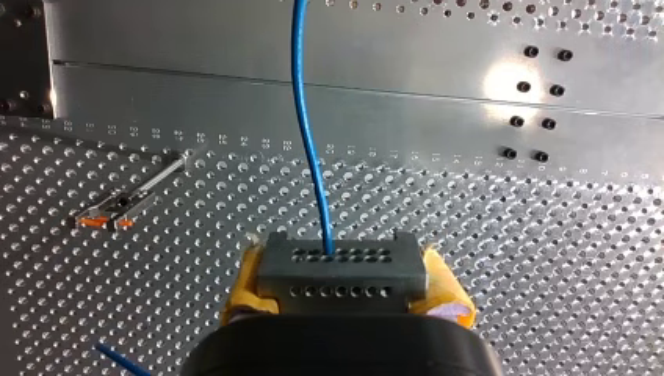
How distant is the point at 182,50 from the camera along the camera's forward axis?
41.2 centimetres

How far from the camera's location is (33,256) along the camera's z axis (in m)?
0.471

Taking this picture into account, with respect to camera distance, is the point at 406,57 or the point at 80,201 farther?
the point at 80,201

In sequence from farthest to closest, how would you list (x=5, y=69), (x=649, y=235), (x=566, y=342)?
(x=566, y=342) > (x=649, y=235) > (x=5, y=69)

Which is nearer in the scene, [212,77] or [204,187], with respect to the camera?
[212,77]

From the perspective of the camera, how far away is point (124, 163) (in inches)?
17.43

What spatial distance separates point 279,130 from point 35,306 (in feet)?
1.036

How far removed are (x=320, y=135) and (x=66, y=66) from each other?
23.0 centimetres

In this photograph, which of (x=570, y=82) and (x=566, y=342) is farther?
(x=566, y=342)

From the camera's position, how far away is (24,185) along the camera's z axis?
448 millimetres

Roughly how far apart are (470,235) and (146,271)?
12.87 inches

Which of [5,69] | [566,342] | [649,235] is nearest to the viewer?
[5,69]

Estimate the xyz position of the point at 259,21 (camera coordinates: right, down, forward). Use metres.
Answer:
(-0.064, -0.154, 0.404)

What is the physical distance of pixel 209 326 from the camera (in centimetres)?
49.8

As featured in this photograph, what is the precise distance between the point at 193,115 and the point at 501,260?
0.331 metres

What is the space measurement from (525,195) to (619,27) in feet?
0.538

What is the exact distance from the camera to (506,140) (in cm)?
43.8

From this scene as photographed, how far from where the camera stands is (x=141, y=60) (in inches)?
16.29

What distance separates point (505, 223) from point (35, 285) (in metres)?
0.476

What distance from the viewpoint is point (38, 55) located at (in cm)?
40.8

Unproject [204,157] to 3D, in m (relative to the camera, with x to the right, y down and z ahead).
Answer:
(-0.121, -0.041, 0.441)

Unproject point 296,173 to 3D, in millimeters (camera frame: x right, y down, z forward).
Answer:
(-35, -27, 447)

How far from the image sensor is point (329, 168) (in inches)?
17.54
